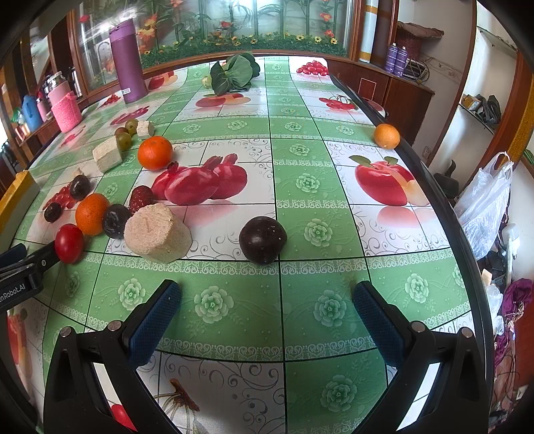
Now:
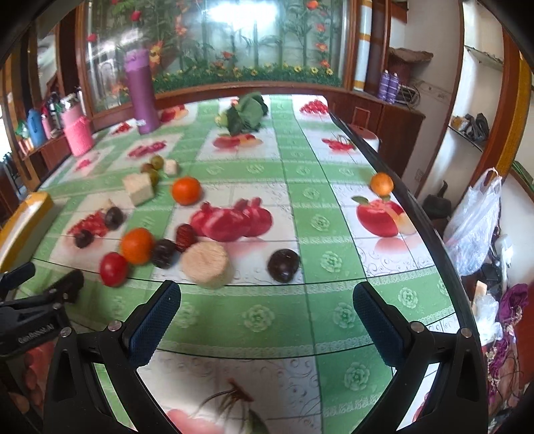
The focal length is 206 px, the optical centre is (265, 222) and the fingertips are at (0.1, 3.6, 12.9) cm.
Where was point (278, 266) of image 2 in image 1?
[248, 237]
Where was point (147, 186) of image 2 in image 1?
[114, 150]
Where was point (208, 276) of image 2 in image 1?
[149, 247]
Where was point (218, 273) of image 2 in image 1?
[161, 242]
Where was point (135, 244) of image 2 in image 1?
[87, 212]
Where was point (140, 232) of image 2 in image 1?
[93, 198]
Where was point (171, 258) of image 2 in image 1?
[123, 227]
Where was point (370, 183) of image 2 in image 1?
[373, 134]
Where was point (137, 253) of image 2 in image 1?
[89, 222]
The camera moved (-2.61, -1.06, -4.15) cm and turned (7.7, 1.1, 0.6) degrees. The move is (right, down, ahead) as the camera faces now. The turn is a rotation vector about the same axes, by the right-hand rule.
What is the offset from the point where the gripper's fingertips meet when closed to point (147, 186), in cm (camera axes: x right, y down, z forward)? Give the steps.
In image 1: (114, 150)
Lens distortion: too large to triangulate
Depth by eye ≈ 21.5 cm
Right of the camera ≈ -14.2 cm
Down from the camera ≈ -4.3 cm
Offset = (right, down, depth) − fingertips = (-14.2, -4.3, 21.5) − (0.1, 3.6, 12.9) = (-14.3, -7.9, 8.6) cm
Between the fingers? no
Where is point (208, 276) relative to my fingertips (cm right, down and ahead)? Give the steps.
In image 1: (149, 247)
Lens distortion: too large to triangulate
Depth by eye ≈ 13.8 cm
Right of the camera ≈ -4.0 cm
Down from the camera ≈ 3.8 cm
Offset = (right, down, depth) − fingertips = (-4.0, 3.8, 13.8) − (0.1, 3.6, 12.9) = (-4.1, 0.2, 0.9) cm
Between the fingers? maybe
